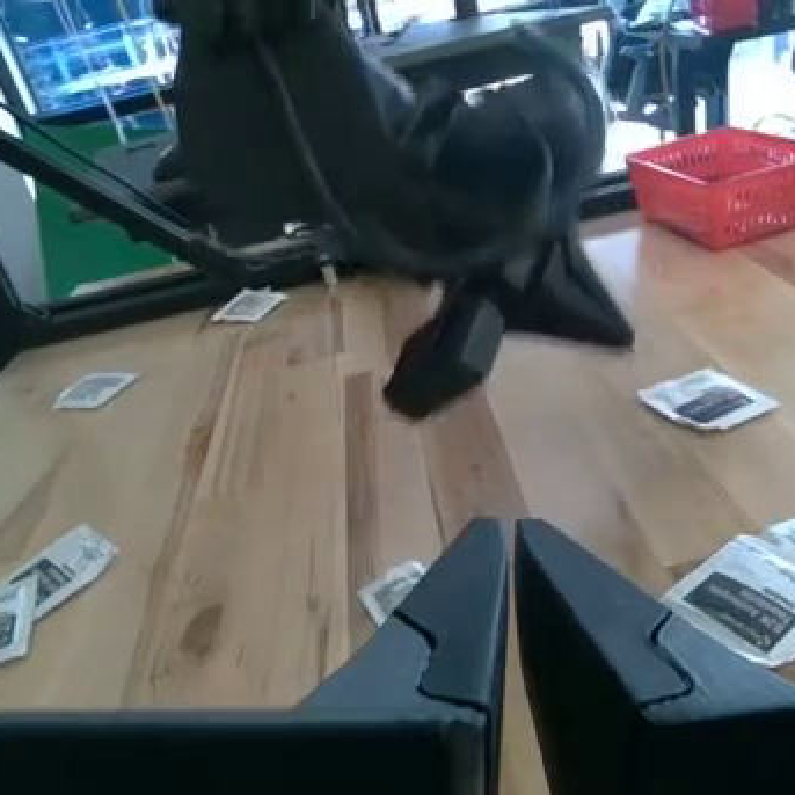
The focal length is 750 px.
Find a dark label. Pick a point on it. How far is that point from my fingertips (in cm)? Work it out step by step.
Where the fingertips would meet: pixel (520, 547), depth ≈ 10.9 cm
Dark label: pixel (742, 610), depth ≈ 27.6 cm
Forward = object depth − fingertip depth = 27.6 − 10.9 = 16.7 cm
Right of the fingertips ≈ 9.8 cm
Down from the fingertips ≈ 5.2 cm
Distance = √(forward² + right² + down²) = √(16.7² + 9.8² + 5.2²) = 20.0 cm
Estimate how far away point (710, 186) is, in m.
0.556
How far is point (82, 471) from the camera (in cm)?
47.4
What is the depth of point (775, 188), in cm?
56.8
